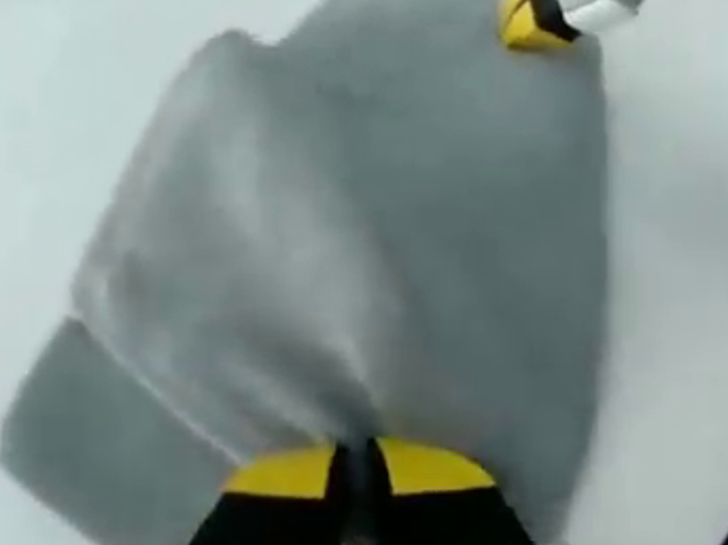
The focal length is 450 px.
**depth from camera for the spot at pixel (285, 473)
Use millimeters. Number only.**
94

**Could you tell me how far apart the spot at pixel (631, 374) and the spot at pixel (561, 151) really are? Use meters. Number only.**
0.105

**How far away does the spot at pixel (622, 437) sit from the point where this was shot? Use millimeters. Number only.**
130

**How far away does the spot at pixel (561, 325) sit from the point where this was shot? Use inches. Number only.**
5.9

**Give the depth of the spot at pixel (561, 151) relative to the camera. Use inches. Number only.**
7.5

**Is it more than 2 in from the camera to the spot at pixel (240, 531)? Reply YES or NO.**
YES.

